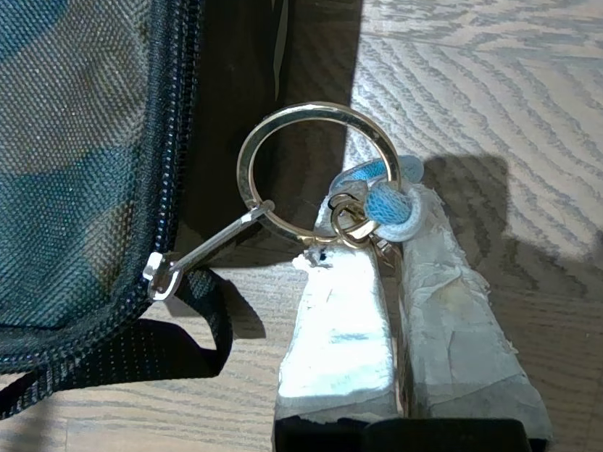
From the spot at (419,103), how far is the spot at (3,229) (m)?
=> About 0.219 metres.
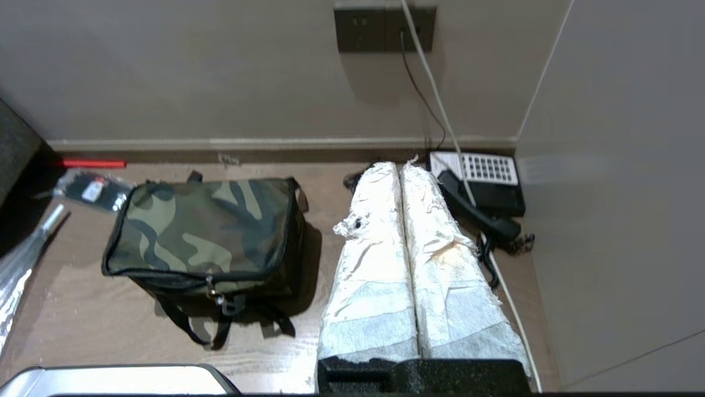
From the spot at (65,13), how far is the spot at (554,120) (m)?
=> About 0.902 metres.
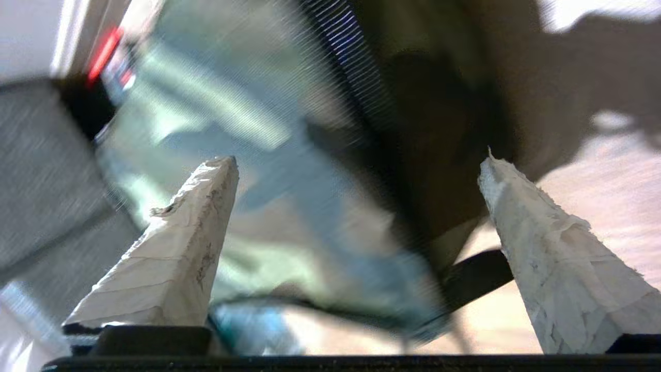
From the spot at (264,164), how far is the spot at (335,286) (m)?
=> About 0.085 metres.
